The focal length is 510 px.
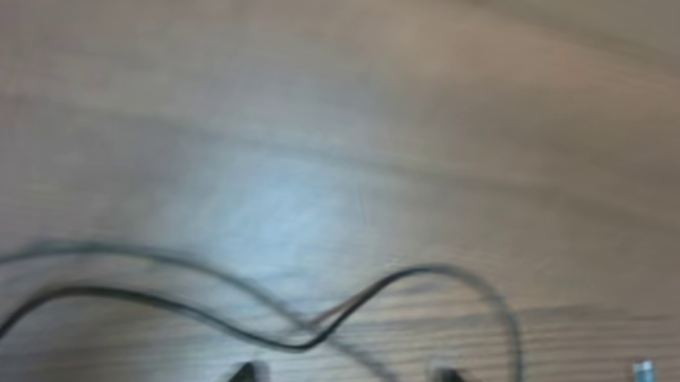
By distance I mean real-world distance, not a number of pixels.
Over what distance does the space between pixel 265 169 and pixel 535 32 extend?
282mm

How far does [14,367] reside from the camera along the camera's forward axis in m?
0.305

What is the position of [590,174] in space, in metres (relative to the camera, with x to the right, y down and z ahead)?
(0.232, -0.015, 0.466)

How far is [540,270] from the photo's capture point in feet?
1.427

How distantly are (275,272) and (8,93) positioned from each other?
20.2 centimetres

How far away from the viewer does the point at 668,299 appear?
47.9 cm

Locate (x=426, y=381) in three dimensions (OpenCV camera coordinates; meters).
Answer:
(0.067, 0.147, 0.389)

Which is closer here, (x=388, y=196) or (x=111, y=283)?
(x=111, y=283)

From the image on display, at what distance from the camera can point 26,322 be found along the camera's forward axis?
310 mm

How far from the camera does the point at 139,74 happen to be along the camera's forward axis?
0.350 metres

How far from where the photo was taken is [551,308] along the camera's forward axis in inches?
17.08

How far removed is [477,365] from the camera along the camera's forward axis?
1.325 ft

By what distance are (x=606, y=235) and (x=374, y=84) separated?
0.259 metres

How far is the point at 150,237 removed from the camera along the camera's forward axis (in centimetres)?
33.9

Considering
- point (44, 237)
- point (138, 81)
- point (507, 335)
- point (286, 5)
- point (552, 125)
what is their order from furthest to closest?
point (552, 125), point (507, 335), point (286, 5), point (138, 81), point (44, 237)

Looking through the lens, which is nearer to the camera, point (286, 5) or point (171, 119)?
point (171, 119)

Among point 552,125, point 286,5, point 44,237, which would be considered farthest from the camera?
point 552,125

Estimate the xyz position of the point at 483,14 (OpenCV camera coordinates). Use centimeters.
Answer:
(12.6, -15.4, 44.9)

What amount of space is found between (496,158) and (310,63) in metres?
0.175

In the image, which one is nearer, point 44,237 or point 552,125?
point 44,237

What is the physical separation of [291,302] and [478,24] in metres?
0.284

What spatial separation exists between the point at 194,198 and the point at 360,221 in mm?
121

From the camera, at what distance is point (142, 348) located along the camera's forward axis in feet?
1.078
